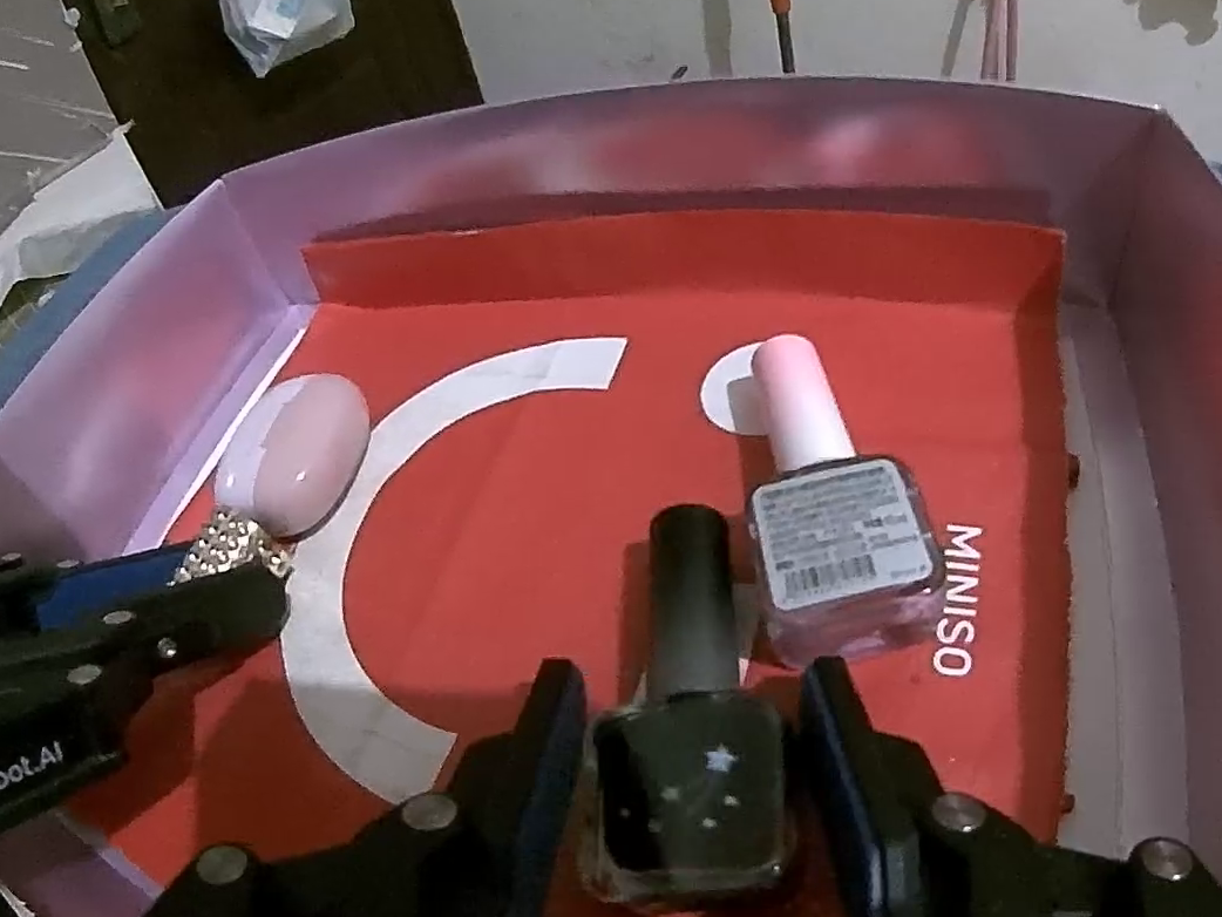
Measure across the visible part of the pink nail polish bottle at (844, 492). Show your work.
Real size ≈ 3.3 cm
Opposite edges: (747, 508), (913, 481)
Apparent size = √((913 - 747)² + (508 - 481)²) = 168 px
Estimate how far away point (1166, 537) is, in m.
0.134
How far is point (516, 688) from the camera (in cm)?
14.6
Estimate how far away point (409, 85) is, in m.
1.128
